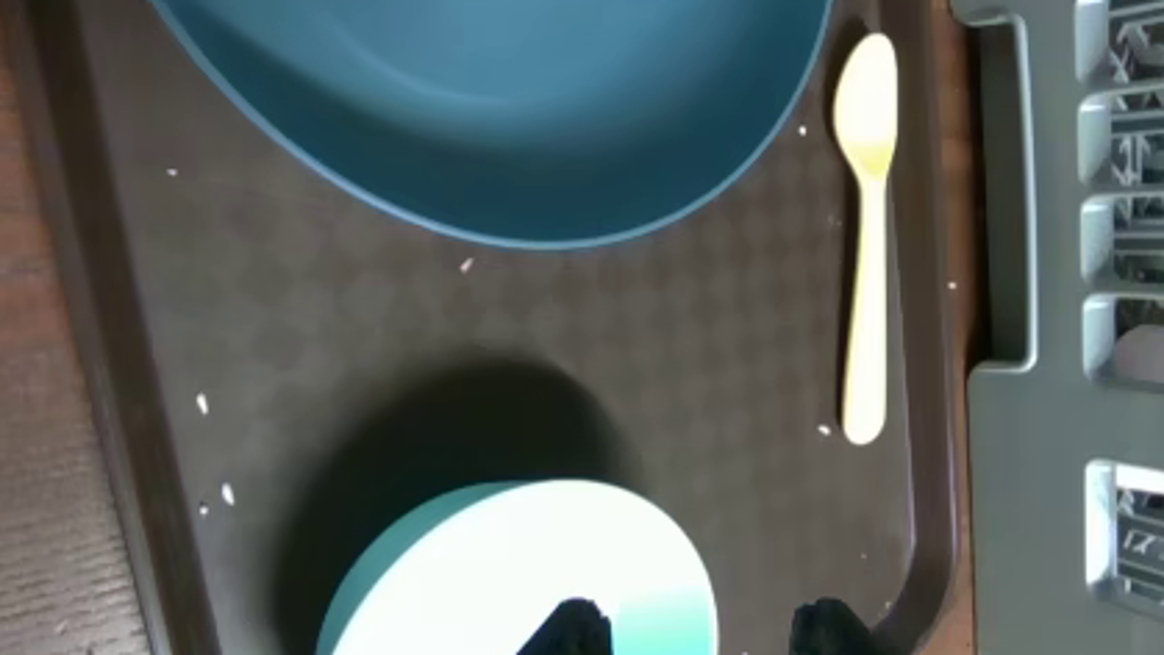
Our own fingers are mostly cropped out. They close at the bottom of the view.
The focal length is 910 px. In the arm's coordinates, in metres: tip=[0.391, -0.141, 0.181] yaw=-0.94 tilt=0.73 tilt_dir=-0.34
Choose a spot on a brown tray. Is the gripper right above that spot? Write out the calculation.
Brown tray: pixel (343, 362)
Where the gripper would land: (282, 407)
Offset right in the image ≈ 0.016 m
Offset up in the image ≈ 0.012 m
Image right, in the arm's axes = (cos(yaw), sin(yaw)) = (cos(-0.94), sin(-0.94)) = (0.590, -0.808)
Image up, in the arm's axes = (-sin(yaw), cos(yaw)) = (0.808, 0.590)
Move = offset right * image right + offset up * image up = 0.016 * (0.590, -0.808) + 0.012 * (0.808, 0.590) = (0.019, -0.006) m
New position = tip + move = (0.391, -0.141) + (0.019, -0.006) = (0.410, -0.147) m
Distance to move = sqrt(0.019^2 + (-0.006)^2) = 0.01992 m
Lined up (within 0.02 m)? 0.01992 < 0.02, so yes
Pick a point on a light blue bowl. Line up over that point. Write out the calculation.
Light blue bowl: pixel (509, 548)
Where the gripper would land: (282, 407)
Offset right in the image ≈ 0.061 m
Offset up in the image ≈ -0.046 m
Image right, in the arm's axes = (cos(yaw), sin(yaw)) = (cos(-0.94), sin(-0.94)) = (0.590, -0.808)
Image up, in the arm's axes = (-sin(yaw), cos(yaw)) = (0.808, 0.590)
Move = offset right * image right + offset up * image up = 0.061 * (0.590, -0.808) + (-0.046) * (0.808, 0.590) = (-0.001, -0.076) m
New position = tip + move = (0.391, -0.141) + (-0.001, -0.076) = (0.390, -0.217) m
Distance to move = sqrt((-0.001)^2 + (-0.076)^2) = 0.076 m
Lined up before moving (within 0.02 m)? 0.076 >= 0.02, so no
